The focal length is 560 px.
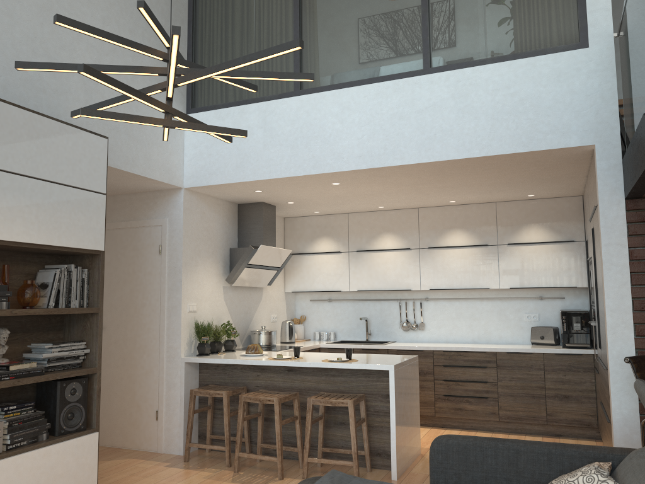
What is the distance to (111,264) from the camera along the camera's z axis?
5443mm

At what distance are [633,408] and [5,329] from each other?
3941 millimetres

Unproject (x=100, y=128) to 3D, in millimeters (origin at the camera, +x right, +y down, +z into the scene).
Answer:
(-1697, -869, 4270)

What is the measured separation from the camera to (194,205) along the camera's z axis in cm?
534

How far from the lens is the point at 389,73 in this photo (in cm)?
455

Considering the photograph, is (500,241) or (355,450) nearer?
(355,450)

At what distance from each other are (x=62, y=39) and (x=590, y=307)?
509cm

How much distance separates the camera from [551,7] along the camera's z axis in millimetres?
4108

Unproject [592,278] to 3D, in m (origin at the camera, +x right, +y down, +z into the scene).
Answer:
(2.45, 0.34, 5.08)

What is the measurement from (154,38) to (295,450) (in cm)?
372

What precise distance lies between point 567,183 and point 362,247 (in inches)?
94.6

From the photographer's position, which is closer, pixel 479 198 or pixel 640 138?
pixel 640 138

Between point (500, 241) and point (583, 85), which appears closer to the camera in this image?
point (583, 85)

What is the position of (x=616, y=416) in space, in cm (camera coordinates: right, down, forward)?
(193, 115, 366)

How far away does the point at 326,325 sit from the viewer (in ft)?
23.2

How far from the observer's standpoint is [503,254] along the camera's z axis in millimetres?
6026

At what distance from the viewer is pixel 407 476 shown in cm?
427

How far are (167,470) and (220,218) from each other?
7.95 ft

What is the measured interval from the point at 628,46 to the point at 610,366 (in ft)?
6.78

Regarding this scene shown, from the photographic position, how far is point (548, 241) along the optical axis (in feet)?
19.2

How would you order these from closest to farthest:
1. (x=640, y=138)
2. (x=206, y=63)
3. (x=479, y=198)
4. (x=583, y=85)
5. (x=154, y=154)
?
(x=640, y=138), (x=583, y=85), (x=154, y=154), (x=206, y=63), (x=479, y=198)

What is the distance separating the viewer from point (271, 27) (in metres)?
5.04

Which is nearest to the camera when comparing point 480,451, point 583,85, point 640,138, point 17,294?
point 480,451
